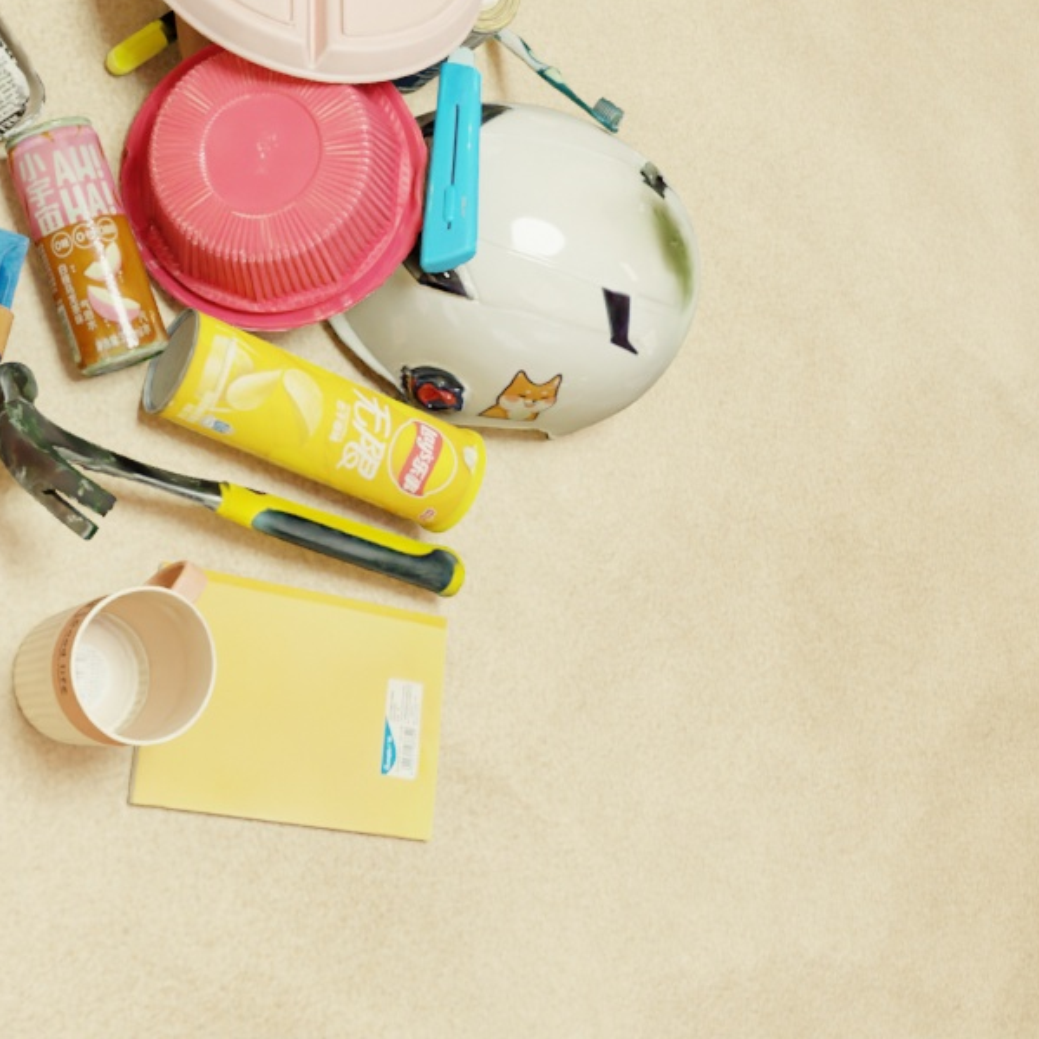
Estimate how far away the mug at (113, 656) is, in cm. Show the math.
Edge pixels: (13, 665), (216, 665)
True span across the line of sight ≈ 11.3 cm
Span in pixels = 216 - 13 = 203 px
Focal length ≈ 1590 px
Distance = focal length · true span / span in pixels = 1590 · 11.3 / 203 = 88.5 cm
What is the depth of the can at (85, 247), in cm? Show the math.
Edge pixels: (39, 122), (126, 367)
True span across the line of sight ≈ 15.5 cm
Span in pixels = √((126 - 39)² + (367 - 122)²) = 260 px
Distance = focal length · true span / span in pixels = 1590 · 15.5 / 260 = 94.8 cm
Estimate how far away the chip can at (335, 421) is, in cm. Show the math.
Edge pixels: (154, 358), (478, 492)
True span across the line of sight ≈ 21.9 cm
Span in pixels = √((478 - 154)² + (492 - 358)²) = 351 px
Distance = focal length · true span / span in pixels = 1590 · 21.9 / 351 = 99.2 cm
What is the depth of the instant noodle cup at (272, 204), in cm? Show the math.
Edge pixels: (119, 186), (424, 186)
True span across the line of sight ≈ 18.4 cm
Span in pixels = 424 - 119 = 305 px
Distance = focal length · true span / span in pixels = 1590 · 18.4 / 305 = 95.9 cm
